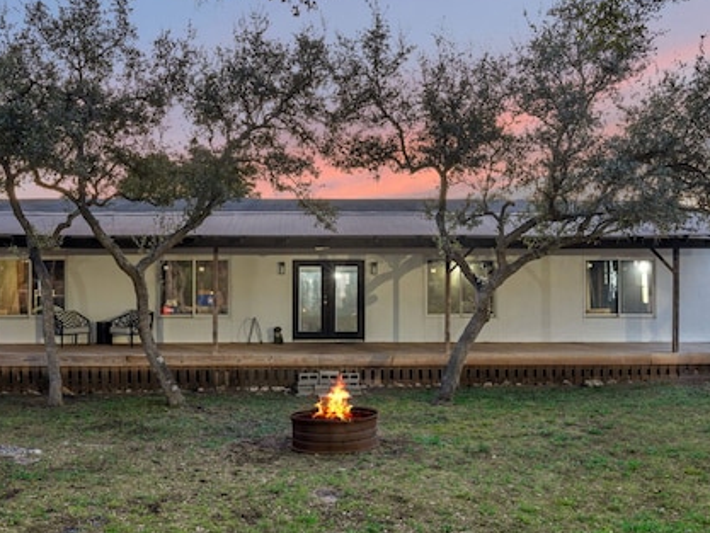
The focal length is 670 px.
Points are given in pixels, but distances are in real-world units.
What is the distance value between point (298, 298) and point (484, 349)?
3.80m

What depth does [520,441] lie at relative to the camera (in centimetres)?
732

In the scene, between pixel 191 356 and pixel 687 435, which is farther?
pixel 191 356

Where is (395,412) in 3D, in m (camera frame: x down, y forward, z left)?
(1.99, 9.04, -0.55)

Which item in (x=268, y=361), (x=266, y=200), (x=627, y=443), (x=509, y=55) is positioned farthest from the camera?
(x=266, y=200)

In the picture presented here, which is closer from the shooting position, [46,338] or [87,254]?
[46,338]

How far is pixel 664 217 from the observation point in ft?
28.0

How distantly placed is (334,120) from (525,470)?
5.48 meters

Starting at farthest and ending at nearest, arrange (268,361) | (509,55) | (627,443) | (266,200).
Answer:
(266,200), (268,361), (509,55), (627,443)

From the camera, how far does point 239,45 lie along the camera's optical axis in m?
8.64

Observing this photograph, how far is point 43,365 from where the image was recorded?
10.8m

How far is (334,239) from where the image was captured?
37.4ft

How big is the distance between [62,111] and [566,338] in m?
10.3

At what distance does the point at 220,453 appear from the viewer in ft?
22.1

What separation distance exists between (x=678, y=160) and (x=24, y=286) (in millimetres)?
11528

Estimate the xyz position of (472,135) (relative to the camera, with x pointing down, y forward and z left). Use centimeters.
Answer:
(-178, 919, -159)

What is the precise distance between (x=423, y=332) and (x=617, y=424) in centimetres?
566

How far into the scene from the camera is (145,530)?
442cm

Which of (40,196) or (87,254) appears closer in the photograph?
(87,254)

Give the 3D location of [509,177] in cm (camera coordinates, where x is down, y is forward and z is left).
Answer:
(-126, 965, -221)

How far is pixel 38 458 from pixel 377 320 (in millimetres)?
7945

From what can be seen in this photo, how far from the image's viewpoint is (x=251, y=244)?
11453mm

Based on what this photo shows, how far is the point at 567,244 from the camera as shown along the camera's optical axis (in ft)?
33.5
